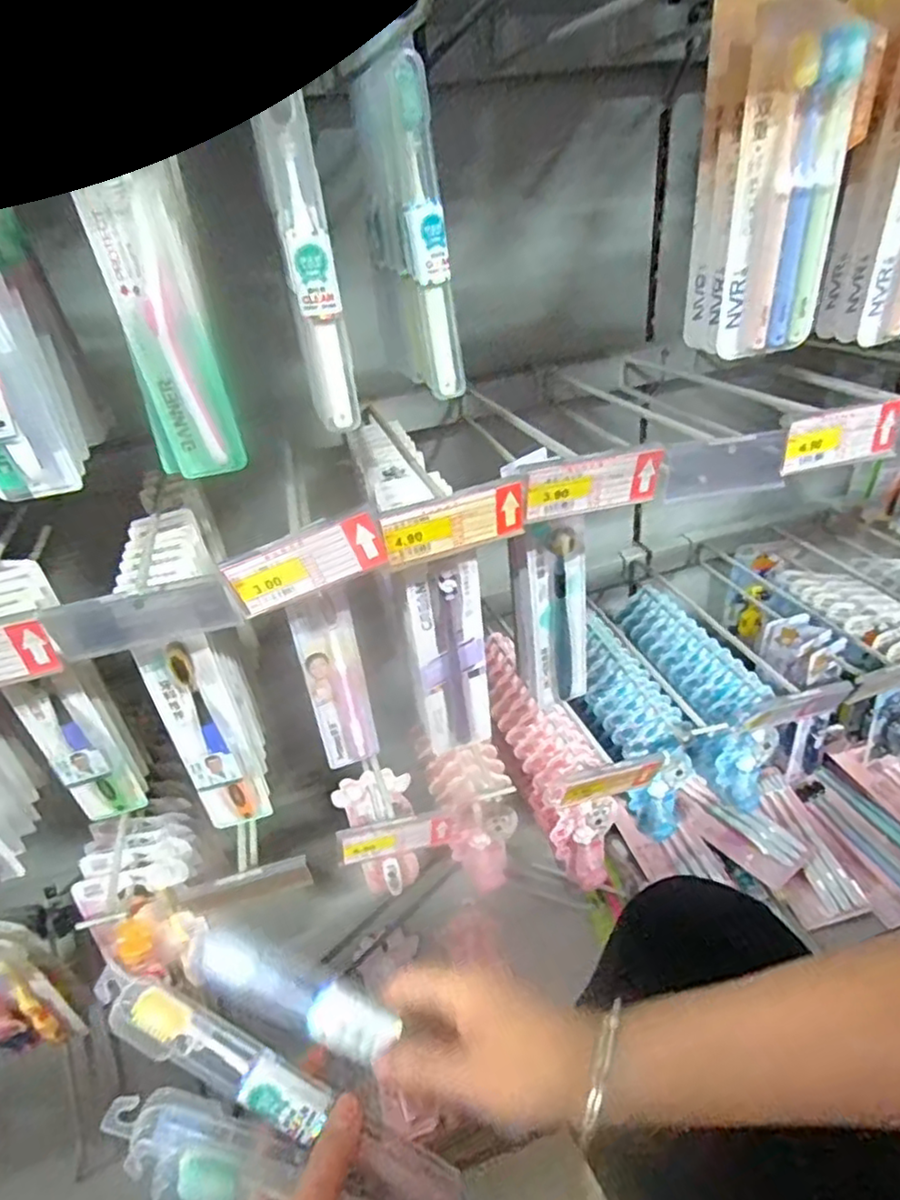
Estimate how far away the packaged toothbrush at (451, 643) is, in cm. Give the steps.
Opposite edges: (436, 564), (455, 747)
True span parallel to the image plane: about 15.5 cm
Apparent span = sqrt((455 - 436)^2 + (747 - 564)^2) = 184 px
Focal length: about 670 px
Distance = focal length * true span / apparent span = 670 * 15.5 / 184 = 56.4 cm
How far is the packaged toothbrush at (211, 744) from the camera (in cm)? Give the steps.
Opposite edges: (176, 641), (260, 820)
True span parallel to the image plane: about 15.1 cm
Apparent span = sqrt((260 - 176)^2 + (820 - 641)^2) = 198 px
Distance = focal length * true span / apparent span = 670 * 15.1 / 198 = 51.1 cm
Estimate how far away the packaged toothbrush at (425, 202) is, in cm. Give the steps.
Opposite edges: (398, 49), (443, 401)
True span parallel to the image plane: about 22.9 cm
Apparent span = sqrt((443 - 398)^2 + (401 - 49)^2) = 355 px
Distance = focal length * true span / apparent span = 670 * 22.9 / 355 = 43.2 cm
